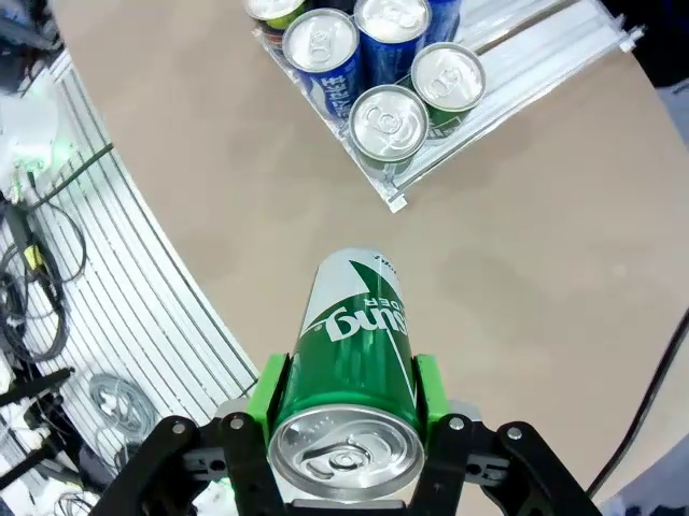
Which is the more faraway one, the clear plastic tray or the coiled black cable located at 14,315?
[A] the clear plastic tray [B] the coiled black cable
B

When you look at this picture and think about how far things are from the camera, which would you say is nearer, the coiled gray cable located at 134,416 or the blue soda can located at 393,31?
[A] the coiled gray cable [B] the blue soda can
B

